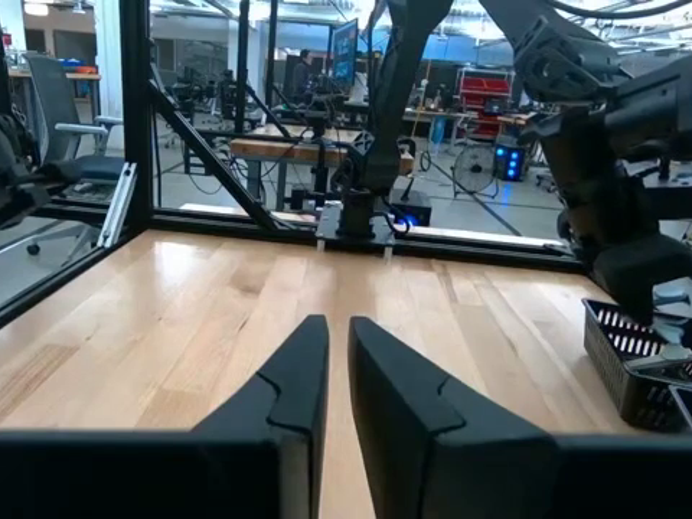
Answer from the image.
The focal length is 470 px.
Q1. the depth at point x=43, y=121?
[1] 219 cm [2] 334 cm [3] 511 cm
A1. 1

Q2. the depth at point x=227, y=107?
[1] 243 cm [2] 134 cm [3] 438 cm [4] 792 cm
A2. 1

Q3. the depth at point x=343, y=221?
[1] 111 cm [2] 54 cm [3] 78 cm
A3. 3

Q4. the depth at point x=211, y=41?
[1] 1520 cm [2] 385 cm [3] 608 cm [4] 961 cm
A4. 2

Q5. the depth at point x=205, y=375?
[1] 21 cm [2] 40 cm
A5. 2

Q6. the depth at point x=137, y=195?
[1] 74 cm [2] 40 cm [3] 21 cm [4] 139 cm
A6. 1

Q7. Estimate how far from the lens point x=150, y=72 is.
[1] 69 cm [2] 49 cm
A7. 1

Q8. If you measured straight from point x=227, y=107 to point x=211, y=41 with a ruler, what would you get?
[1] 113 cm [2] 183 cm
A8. 2

